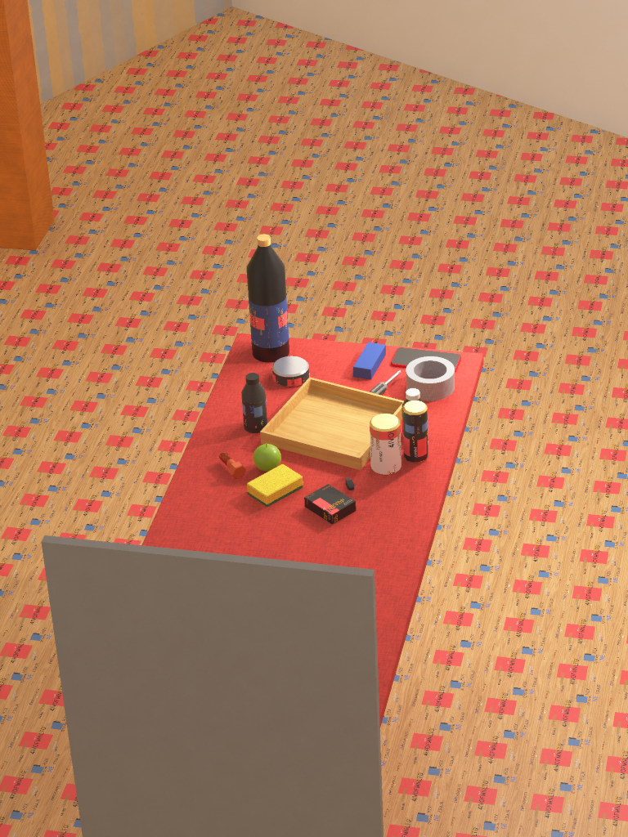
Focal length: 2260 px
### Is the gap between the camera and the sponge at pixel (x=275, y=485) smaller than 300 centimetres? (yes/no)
No.

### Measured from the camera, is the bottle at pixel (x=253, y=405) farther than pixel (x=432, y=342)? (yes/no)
No.

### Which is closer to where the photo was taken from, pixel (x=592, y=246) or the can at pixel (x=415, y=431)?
The can at pixel (x=415, y=431).

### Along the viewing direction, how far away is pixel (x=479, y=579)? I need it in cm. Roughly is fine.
581 centimetres.

